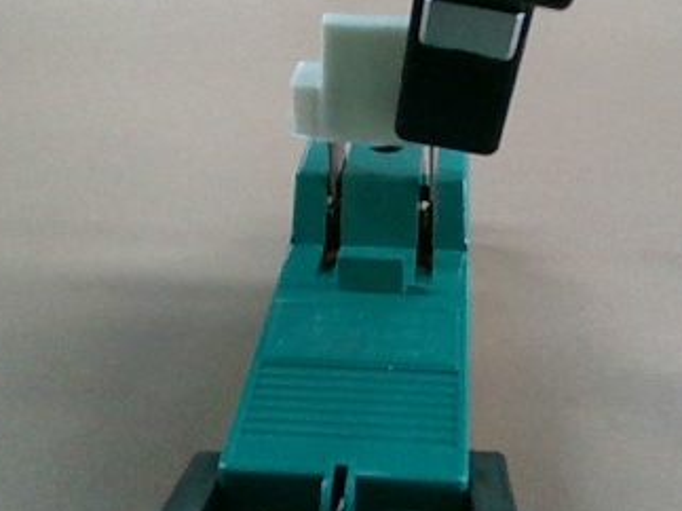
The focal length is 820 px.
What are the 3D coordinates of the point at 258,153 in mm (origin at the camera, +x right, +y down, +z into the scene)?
(-30, -38, 306)

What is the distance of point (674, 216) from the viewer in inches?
10.30

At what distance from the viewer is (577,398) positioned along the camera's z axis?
0.194m

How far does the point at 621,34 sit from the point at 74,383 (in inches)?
13.00

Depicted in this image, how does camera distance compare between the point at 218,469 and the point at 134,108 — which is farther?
the point at 134,108

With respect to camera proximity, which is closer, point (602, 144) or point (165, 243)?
point (165, 243)

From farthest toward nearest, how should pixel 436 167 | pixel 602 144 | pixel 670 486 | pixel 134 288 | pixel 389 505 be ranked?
pixel 602 144 → pixel 134 288 → pixel 436 167 → pixel 670 486 → pixel 389 505

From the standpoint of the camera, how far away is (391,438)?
14.7 centimetres

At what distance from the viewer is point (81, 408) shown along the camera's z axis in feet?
0.651

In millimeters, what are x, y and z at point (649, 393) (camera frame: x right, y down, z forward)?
(75, 34, 193)

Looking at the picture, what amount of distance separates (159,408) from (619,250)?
0.466 feet

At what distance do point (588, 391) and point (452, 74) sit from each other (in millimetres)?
89

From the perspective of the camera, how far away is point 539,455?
0.179 meters

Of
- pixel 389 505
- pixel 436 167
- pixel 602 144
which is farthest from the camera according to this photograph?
pixel 602 144

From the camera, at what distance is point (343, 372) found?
0.527 ft

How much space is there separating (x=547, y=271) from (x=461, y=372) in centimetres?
8.8

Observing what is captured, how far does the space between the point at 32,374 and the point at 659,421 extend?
0.152 meters

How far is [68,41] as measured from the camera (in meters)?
0.412

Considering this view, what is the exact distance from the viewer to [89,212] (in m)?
0.274

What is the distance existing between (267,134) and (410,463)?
0.201 meters

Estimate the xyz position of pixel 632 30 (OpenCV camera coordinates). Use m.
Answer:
(0.155, -0.120, 0.419)

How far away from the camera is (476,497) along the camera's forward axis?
141mm

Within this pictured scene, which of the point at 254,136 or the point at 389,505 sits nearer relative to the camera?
the point at 389,505
